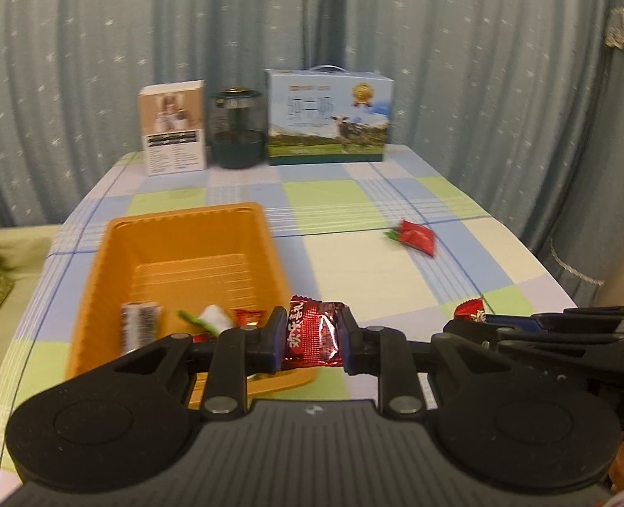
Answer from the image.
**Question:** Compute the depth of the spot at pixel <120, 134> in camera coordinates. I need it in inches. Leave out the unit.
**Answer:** 29.3

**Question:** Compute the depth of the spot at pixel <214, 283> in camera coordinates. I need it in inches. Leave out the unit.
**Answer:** 15.2

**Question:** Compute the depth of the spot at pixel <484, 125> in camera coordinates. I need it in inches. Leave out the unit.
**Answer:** 39.2

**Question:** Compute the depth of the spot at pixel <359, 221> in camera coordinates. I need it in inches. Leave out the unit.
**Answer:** 20.3

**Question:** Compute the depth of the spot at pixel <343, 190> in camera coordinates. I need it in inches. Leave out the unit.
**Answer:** 23.5

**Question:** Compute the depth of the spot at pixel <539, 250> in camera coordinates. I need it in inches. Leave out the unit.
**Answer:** 52.4

